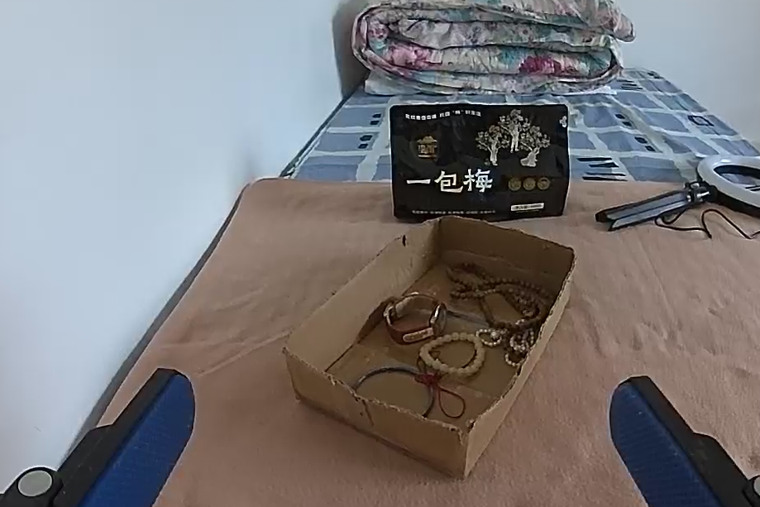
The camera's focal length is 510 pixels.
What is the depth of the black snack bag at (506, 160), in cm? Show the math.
Real size ~ 23.1 cm
Endpoints: (392, 162), (568, 160)
Size in pixels = sqrt((568 - 392)**2 + (162 - 160)**2) = 176 px
Depth = focal length * real size / size in pixels = 510 * 23.1 / 176 = 66.9 cm
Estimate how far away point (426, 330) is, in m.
0.454
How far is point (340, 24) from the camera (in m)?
1.267
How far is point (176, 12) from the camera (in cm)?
52.7
